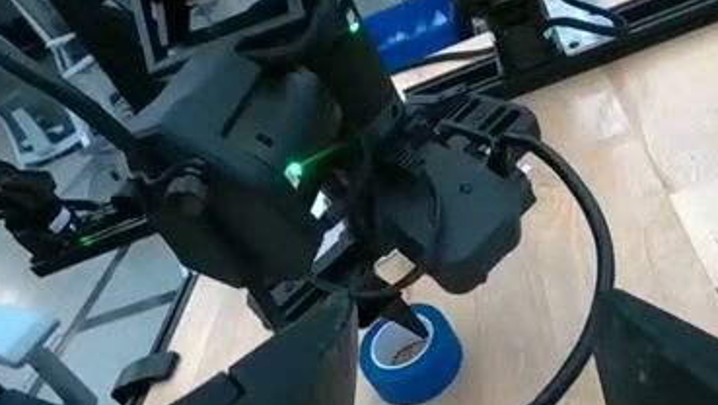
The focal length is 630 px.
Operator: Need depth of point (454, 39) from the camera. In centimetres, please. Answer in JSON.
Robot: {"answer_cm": 224.6}
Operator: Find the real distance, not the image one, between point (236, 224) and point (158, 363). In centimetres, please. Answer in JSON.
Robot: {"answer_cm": 35.0}
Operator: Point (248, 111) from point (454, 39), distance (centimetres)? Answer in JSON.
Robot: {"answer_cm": 212.9}
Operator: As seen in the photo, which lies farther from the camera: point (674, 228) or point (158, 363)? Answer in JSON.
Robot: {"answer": "point (158, 363)"}
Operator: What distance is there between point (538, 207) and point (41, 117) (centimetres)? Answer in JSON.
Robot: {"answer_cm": 340.9}
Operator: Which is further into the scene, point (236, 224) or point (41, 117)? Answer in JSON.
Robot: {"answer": "point (41, 117)"}
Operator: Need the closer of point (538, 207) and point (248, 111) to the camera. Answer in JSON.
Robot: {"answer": "point (248, 111)"}
